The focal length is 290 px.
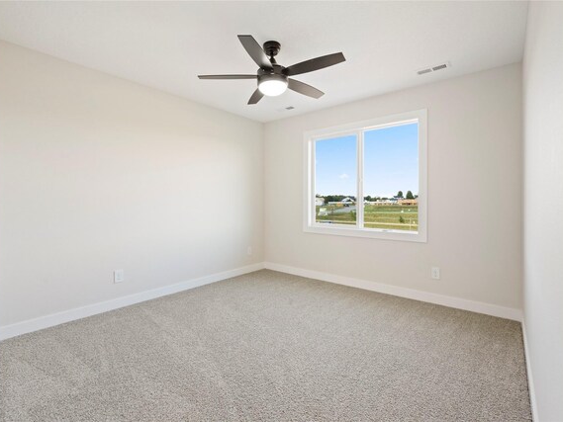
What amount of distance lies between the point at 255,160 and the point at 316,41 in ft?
8.74

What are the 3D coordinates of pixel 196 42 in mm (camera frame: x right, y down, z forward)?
(-737, -1460, 2515)

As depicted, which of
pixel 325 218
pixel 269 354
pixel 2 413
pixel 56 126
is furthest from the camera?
pixel 325 218

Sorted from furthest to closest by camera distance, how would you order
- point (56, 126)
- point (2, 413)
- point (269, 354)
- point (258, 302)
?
point (258, 302) → point (56, 126) → point (269, 354) → point (2, 413)

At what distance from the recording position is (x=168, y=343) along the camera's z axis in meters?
2.46

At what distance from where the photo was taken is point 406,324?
114 inches

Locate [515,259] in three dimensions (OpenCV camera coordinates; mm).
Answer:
(2320, 483, 2984)

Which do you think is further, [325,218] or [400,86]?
[325,218]

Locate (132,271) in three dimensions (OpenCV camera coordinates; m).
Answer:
(-1.76, 0.71, 3.41)

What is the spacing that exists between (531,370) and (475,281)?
141cm

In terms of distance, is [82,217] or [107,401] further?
[82,217]

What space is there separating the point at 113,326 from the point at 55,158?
173 centimetres

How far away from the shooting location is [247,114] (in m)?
4.62

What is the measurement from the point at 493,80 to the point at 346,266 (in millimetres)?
2710

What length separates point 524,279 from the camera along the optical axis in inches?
104

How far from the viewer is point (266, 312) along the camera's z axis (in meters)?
3.17

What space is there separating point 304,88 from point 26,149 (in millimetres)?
2618

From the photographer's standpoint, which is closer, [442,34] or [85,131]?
[442,34]

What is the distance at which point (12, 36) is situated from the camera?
2408 millimetres

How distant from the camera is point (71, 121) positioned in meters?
2.90

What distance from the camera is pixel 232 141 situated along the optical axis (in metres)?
4.60

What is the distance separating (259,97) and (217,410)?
2.66m

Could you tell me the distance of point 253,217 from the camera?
500cm
